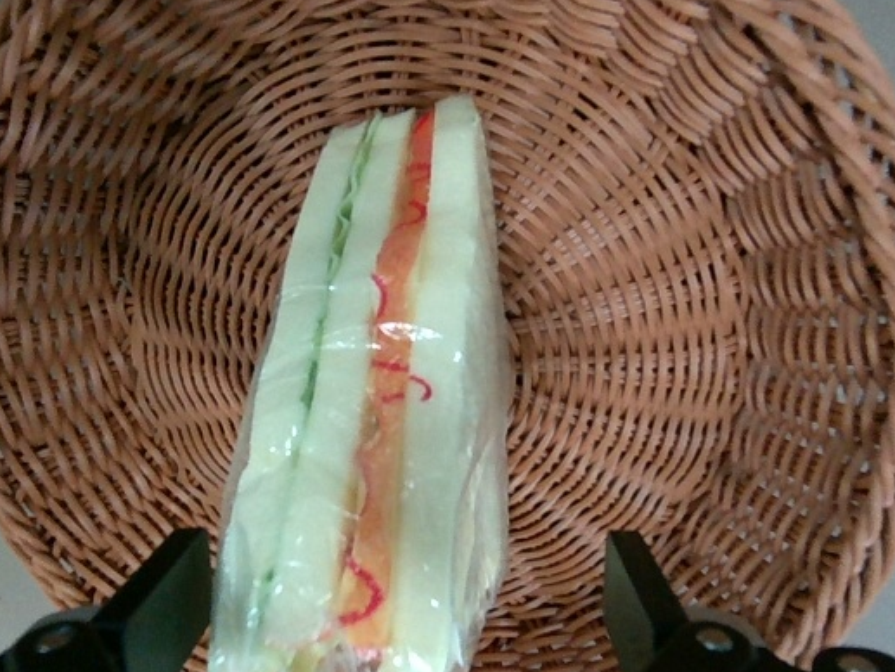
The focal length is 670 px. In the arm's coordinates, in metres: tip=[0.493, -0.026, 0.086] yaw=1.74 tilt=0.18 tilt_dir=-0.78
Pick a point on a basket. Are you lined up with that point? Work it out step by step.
Basket: pixel (733, 312)
Spot straight below the gripper: (413, 541)
Error right in the image ~ 0.087 m
Error up in the image ~ 0.041 m
Image right, in the arm's axes = (cos(yaw), sin(yaw)) = (cos(1.74), sin(1.74)) = (-0.168, 0.986)
Image up, in the arm's axes = (-sin(yaw), cos(yaw)) = (-0.986, -0.168)
Move = error right * image right + error up * image up = 0.087 * (-0.168, 0.986) + 0.041 * (-0.986, -0.168) = (-0.055, 0.079) m
Target = tip + move = (0.493, -0.026) + (-0.055, 0.079) = (0.438, 0.053) m
Length of the move = sqrt((-0.055)**2 + 0.079**2) = 0.096 m
Lined up (within 0.02 m)? 0.096 >= 0.02, so no
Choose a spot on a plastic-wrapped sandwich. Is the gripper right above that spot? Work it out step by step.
Plastic-wrapped sandwich: pixel (360, 572)
Spot straight below the gripper: (413, 541)
Error right in the image ~ -0.003 m
Error up in the image ~ 0.014 m, ignoring height (the point only appears below the landing spot because of the viewpoint)
Image right, in the arm's axes = (cos(yaw), sin(yaw)) = (cos(1.74), sin(1.74)) = (-0.168, 0.986)
Image up, in the arm's axes = (-sin(yaw), cos(yaw)) = (-0.986, -0.168)
Move = error right * image right + error up * image up = -0.003 * (-0.168, 0.986) + 0.014 * (-0.986, -0.168) = (-0.013, -0.005) m
Target = tip + move = (0.493, -0.026) + (-0.013, -0.005) = (0.480, -0.031) m
Length of the move = sqrt((-0.013)**2 + (-0.005)**2) = 0.014 m
Lined up (within 0.02 m)? 0.014 < 0.02, so yes
